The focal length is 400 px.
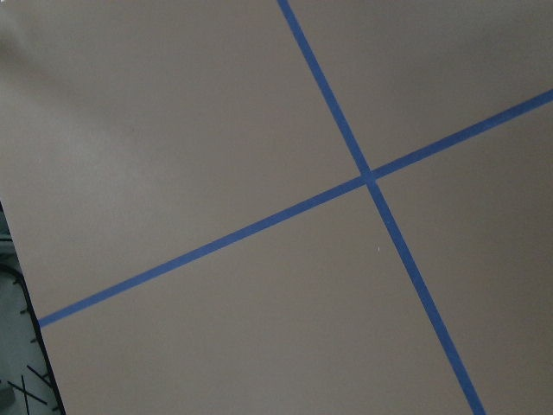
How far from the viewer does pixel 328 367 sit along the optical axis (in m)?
0.385

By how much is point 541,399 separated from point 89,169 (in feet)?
1.651

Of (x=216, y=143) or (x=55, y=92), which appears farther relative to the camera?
(x=55, y=92)

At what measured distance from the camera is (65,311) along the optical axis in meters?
0.448

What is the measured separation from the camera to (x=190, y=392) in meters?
0.411

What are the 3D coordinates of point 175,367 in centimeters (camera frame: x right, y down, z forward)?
(-10.5, 16.4, 41.6)

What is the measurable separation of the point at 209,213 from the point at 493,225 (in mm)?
275

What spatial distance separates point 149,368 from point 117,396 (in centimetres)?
4.9

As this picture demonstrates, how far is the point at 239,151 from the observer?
1.389 feet

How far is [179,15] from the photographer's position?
45.2cm

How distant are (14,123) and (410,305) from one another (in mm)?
495

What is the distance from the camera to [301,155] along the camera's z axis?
409mm

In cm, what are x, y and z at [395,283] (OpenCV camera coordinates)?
(11.2, 6.9, 38.0)

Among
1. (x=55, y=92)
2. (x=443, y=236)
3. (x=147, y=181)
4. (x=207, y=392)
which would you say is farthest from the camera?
(x=55, y=92)

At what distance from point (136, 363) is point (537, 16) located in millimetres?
526

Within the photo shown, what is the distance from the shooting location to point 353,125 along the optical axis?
1.318 ft

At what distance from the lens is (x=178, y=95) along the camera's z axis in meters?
0.444

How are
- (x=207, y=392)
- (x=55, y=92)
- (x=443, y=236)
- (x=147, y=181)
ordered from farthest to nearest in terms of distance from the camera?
1. (x=55, y=92)
2. (x=147, y=181)
3. (x=207, y=392)
4. (x=443, y=236)

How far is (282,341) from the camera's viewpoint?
396mm

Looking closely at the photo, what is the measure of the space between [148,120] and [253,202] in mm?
154

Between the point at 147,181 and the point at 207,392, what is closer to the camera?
the point at 207,392

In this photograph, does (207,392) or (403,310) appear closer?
(403,310)

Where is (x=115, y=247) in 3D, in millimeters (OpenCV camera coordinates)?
(-178, 42, 443)
